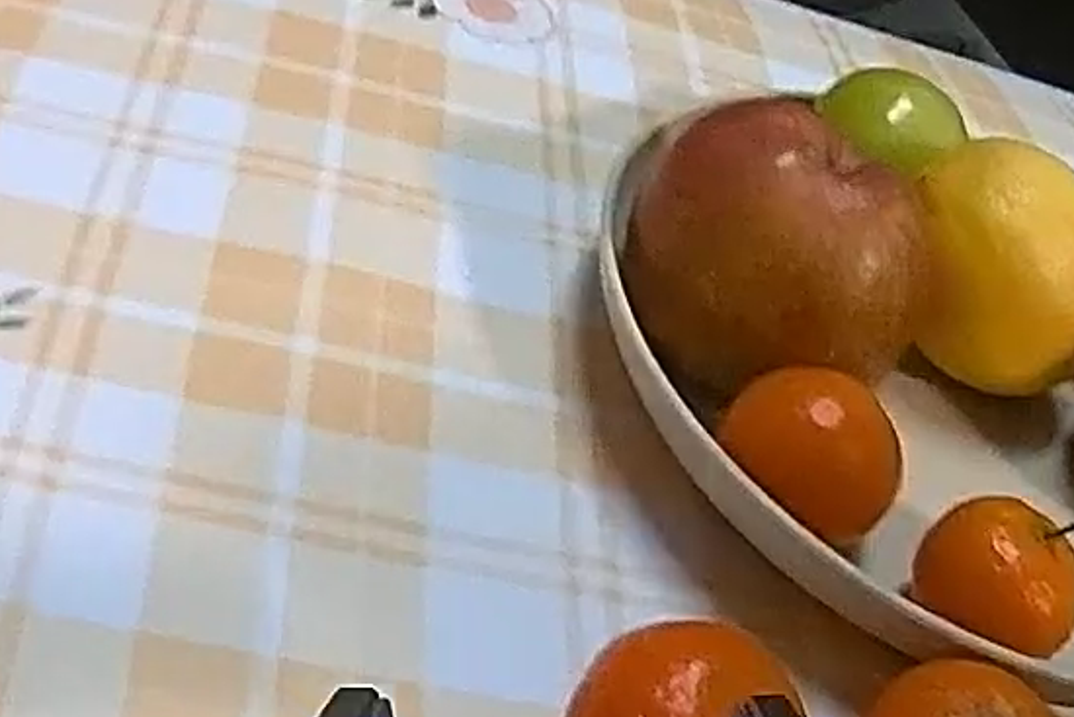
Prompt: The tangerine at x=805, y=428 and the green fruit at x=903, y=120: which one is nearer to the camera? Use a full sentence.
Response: For the tangerine at x=805, y=428 versus the green fruit at x=903, y=120, closer to the camera is the tangerine.

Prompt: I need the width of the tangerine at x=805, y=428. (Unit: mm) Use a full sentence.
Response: The span of the tangerine at x=805, y=428 from edge to edge is 35 millimetres.

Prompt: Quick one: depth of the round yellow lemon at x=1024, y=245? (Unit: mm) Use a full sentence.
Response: From the lens, the round yellow lemon at x=1024, y=245 is about 315 millimetres away.

